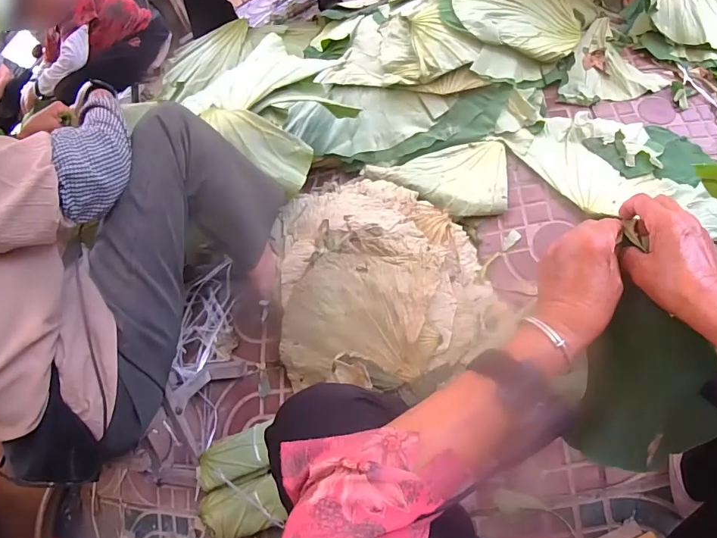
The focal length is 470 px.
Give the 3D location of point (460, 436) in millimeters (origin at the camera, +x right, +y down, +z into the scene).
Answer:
(63, 110, 287)

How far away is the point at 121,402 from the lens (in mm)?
564

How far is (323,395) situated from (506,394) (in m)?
0.151

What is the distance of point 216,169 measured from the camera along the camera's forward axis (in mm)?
691

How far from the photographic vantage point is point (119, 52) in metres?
1.361

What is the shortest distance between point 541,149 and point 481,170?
0.453 ft

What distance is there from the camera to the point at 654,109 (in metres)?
0.823

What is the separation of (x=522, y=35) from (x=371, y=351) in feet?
2.439

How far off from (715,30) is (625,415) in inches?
40.46

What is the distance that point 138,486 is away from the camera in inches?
35.39

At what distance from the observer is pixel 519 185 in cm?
87.9

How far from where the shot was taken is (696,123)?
30.16 inches

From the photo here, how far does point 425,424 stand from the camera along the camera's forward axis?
294 mm

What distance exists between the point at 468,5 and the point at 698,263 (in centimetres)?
88.8

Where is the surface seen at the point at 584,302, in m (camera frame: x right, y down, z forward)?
(0.165, 0.025, 0.313)

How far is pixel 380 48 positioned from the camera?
3.364 ft

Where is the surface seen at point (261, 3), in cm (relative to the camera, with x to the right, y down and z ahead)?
(-48.7, -110.9, 175.1)
